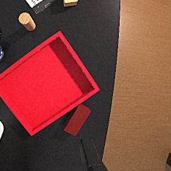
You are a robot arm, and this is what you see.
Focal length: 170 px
**Find the depth of the spot at [101, 89].
a. 20.5 cm
b. 39.3 cm**
b.

**28 cm: is the tray located at [45, 84] farther than that from the camera?
a. Yes
b. No**
a.

**How much further from the lens than the cylinder located at [26, 21] is the block located at [76, 119]?
a. 9.8 cm
b. 17.7 cm
c. 32.2 cm**
a.

**Depth of the spot at [42, 150] from the viewer?
a. 71.1 cm
b. 12.0 cm
c. 39.3 cm
d. 21.7 cm**
c.

**Okay, the spot at [45, 110] versus the spot at [170, 21]: which one's closer to the camera?
a. the spot at [170, 21]
b. the spot at [45, 110]**
b.

**What is the Euclidean distance between the spot at [42, 150] and the tray located at [45, 84]?
a. 44.2 cm
b. 10.1 cm
c. 16.5 cm
d. 27.0 cm**
c.

**So how far away from us is the spot at [164, 114] in this picture?
a. 149.5 cm
b. 219.3 cm
c. 102.0 cm**
a.

